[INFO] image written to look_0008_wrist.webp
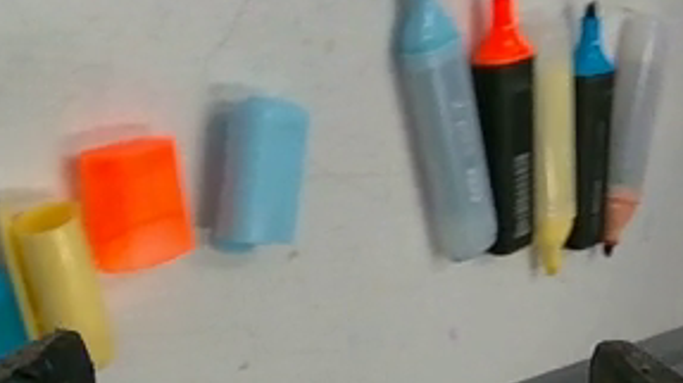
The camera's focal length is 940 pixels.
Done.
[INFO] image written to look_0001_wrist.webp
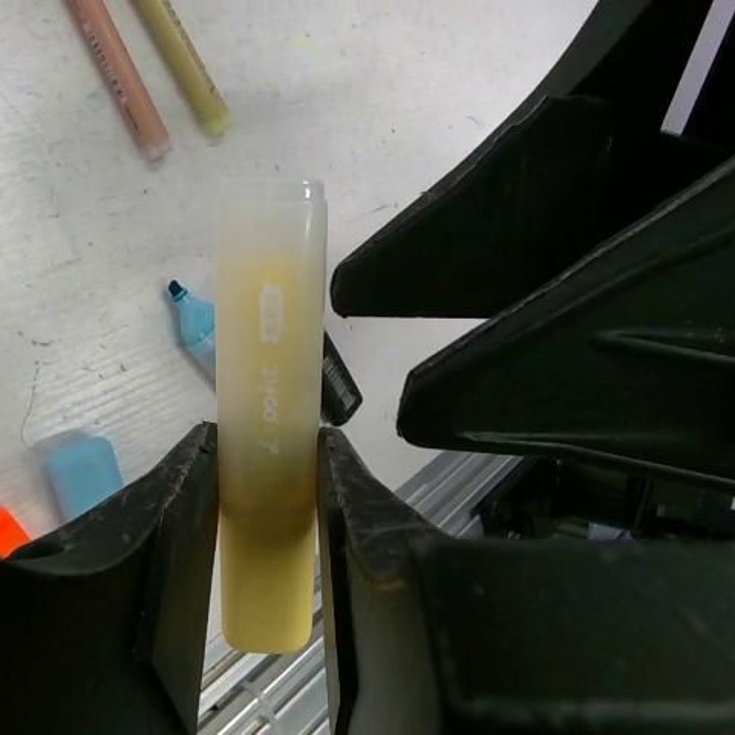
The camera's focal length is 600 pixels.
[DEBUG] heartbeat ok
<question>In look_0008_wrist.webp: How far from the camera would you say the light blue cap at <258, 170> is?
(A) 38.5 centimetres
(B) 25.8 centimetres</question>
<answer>B</answer>
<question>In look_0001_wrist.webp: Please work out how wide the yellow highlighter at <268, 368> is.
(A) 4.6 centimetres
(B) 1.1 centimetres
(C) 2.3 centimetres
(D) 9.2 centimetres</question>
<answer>C</answer>
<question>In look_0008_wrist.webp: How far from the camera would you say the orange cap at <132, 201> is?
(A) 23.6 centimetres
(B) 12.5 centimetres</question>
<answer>A</answer>
